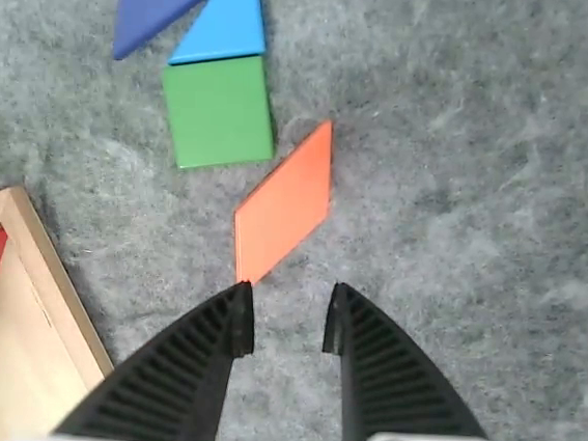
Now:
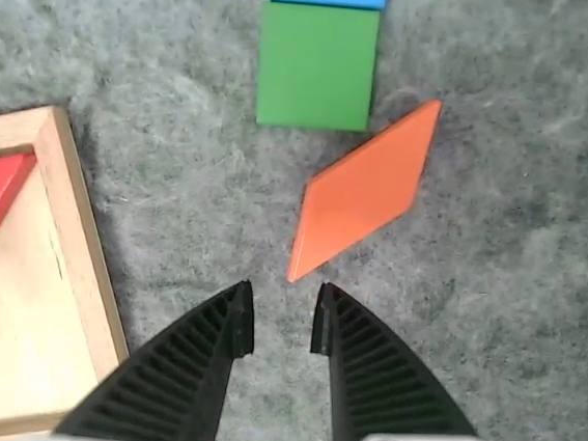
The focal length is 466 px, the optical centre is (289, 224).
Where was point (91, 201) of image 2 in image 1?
[61, 258]
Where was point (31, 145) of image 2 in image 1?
[0, 223]
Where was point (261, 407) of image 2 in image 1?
[242, 405]
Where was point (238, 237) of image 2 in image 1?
[189, 265]
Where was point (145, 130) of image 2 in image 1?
[92, 190]
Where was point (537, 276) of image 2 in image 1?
[455, 253]
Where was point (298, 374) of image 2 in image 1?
[265, 373]
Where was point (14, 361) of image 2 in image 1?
[28, 402]
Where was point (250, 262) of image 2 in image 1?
[204, 284]
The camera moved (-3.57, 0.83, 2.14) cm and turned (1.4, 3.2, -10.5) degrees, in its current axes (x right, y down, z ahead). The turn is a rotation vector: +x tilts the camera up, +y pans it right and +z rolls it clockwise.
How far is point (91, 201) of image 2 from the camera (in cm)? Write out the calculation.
Same point in image 1: (61, 258)
Lens distortion: small
With the camera's turn undone = (61, 258) rotated by (-1.4, -3.2, 10.5) degrees = (24, 225)
Shift in x = 24 - 91 = -67 px
Pixels from centre = 24 - 289 = -265 px
Depth = (focal length × move right - pixels from centre × move ahead) / shift = (466 × (-3.57) - (-265) × 2.14) / (-67) = (-1663.62 - (-567.1)) / (-67) = -1096.52 / (-67) = 16.4 cm
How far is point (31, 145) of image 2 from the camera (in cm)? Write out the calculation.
Same point in image 1: (0, 223)
Lens distortion: small
With the camera's turn undone = (0, 223) rotated by (-1.4, -3.2, 10.5) degrees = (-33, 178)
Shift in x = -33 - 31 = -64 px
Pixels from centre = -33 - 289 = -322 px
Depth = (focal length × move right - pixels from centre × move ahead) / shift = (466 × (-3.57) - (-322) × 2.14) / (-64) = (-1663.62 - (-689.08)) / (-64) = -974.54 / (-64) = 15.2 cm
